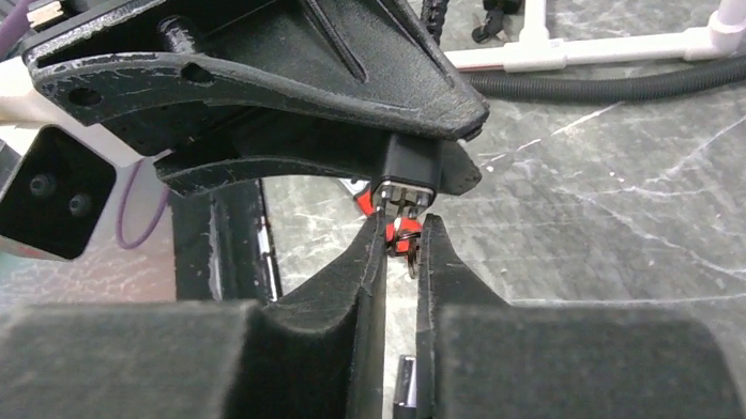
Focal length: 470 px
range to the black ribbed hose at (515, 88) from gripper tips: 39.8 cm
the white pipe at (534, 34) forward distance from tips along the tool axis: 37.7 cm
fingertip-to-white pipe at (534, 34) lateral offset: right: 13.0 cm
